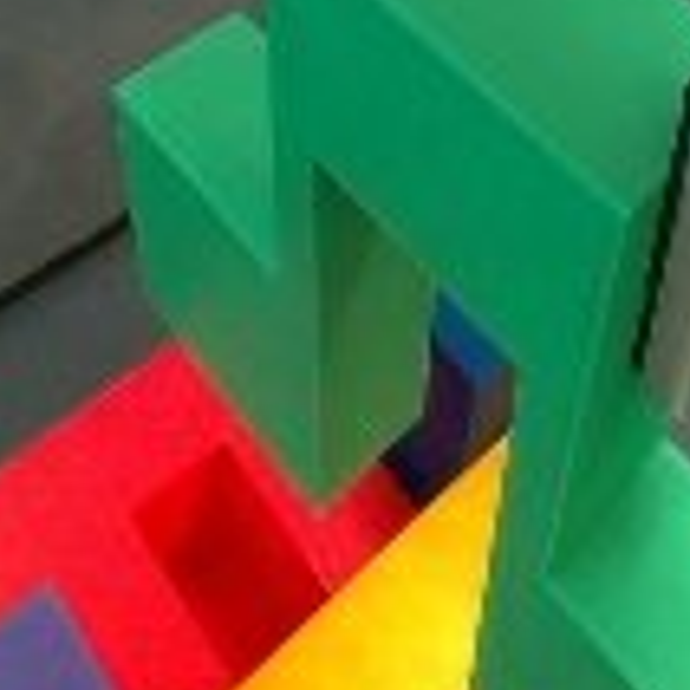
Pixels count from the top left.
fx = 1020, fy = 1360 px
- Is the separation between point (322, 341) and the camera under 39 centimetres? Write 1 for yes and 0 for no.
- 1
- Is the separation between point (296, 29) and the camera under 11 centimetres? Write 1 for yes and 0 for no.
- 0
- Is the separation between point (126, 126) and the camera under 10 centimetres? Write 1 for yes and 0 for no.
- 0
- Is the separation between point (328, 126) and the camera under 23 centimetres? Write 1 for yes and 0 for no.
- 1
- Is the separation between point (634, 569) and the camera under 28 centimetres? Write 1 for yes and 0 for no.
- 1
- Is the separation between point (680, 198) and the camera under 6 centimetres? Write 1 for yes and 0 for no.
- 0
